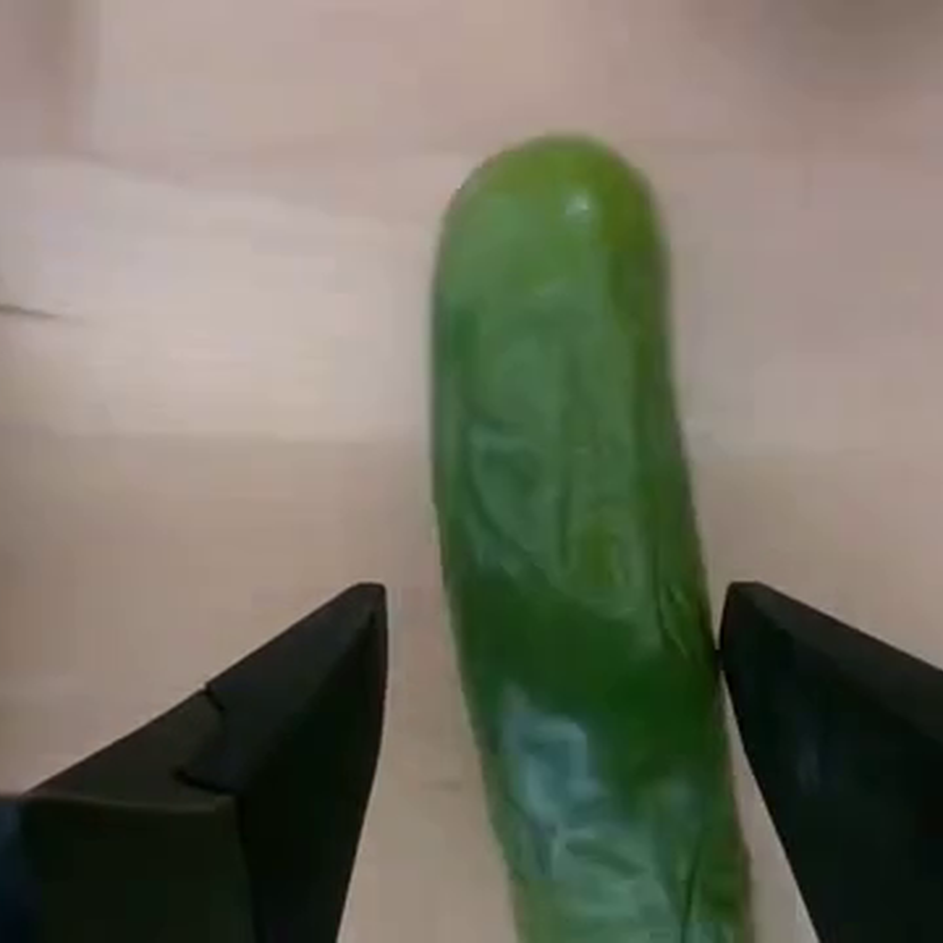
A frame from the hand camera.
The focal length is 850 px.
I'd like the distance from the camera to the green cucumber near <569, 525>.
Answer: 0.107 m
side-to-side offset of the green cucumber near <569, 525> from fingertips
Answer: Right by 0.003 m
